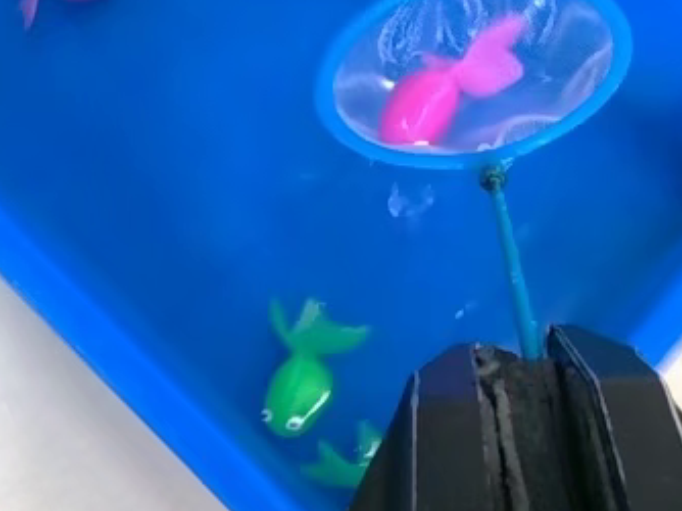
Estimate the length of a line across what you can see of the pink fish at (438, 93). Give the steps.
Real size ≈ 4.6 cm
Edges: (380, 138), (526, 26)
Apparent size = √((526 - 380)² + (138 - 26)²) = 184 px
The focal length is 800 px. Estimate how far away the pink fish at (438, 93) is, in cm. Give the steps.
Distance from the camera = focal length × real size / apparent size = 800 × 4.6 / 184 = 20.0 cm
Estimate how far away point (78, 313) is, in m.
0.161
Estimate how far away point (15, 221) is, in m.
0.169
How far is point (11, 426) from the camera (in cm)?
23.7
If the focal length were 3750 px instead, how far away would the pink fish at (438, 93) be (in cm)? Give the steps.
Distance from the camera = focal length × real size / apparent size = 3750 × 4.6 / 184 = 93.8 cm
